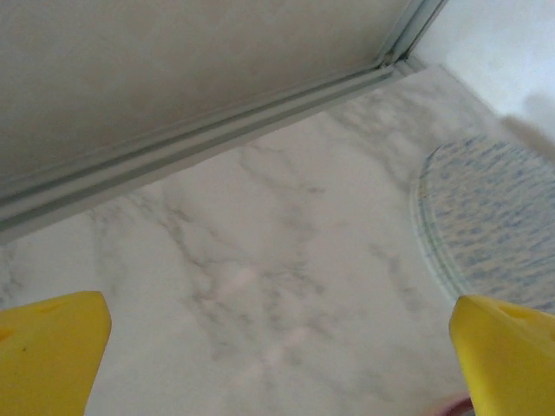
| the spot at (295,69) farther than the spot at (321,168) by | 9.8cm |
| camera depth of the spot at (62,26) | 20.2cm |
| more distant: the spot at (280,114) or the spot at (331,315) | The spot at (280,114) |
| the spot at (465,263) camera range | 29.1cm |
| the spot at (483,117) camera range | 45.9cm |
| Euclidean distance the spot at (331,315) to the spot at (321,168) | 13.6cm |
